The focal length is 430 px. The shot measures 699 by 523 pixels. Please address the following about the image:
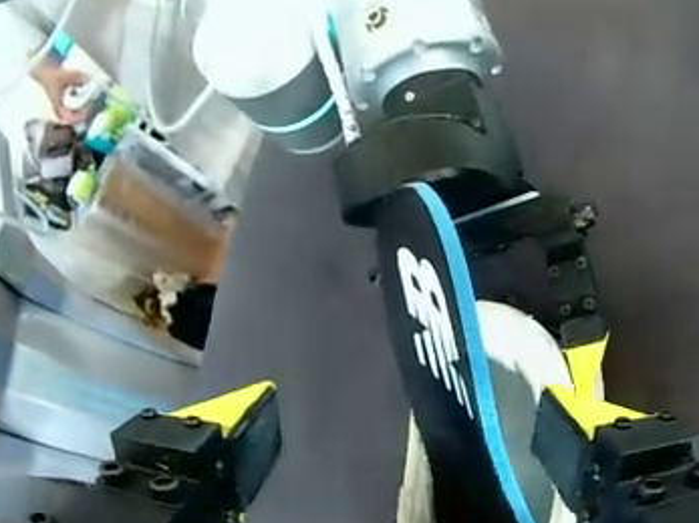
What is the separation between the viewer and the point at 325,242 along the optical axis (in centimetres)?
41.9

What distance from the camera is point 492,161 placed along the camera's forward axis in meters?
0.173

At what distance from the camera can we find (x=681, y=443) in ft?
0.204

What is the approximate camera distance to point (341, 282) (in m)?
0.381

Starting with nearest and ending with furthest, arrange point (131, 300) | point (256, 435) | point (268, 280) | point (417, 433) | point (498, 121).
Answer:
point (256, 435) < point (417, 433) < point (498, 121) < point (268, 280) < point (131, 300)

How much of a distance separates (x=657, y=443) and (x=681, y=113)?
0.283 meters

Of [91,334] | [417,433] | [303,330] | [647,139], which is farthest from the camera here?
[91,334]

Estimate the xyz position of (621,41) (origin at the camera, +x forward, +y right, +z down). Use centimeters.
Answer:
(28.2, 23.6, -19.6)

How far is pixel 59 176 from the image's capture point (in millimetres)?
1815

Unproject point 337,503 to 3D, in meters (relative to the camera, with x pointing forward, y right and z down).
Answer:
(0.290, -0.015, 0.187)

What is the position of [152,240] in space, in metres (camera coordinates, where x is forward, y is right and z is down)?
(1.957, -0.990, -0.091)

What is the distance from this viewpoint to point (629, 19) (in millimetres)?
283

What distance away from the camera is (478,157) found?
16.4 cm

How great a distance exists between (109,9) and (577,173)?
821 mm

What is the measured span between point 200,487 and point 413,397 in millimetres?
109

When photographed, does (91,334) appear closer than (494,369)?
No

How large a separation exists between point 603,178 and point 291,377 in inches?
12.08

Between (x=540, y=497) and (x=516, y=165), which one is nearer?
(x=540, y=497)

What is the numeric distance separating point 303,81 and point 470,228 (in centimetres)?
16.8

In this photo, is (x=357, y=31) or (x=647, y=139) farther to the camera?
(x=647, y=139)

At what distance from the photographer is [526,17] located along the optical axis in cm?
37.0

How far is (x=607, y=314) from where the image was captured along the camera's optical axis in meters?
0.223

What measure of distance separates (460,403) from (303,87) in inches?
9.71
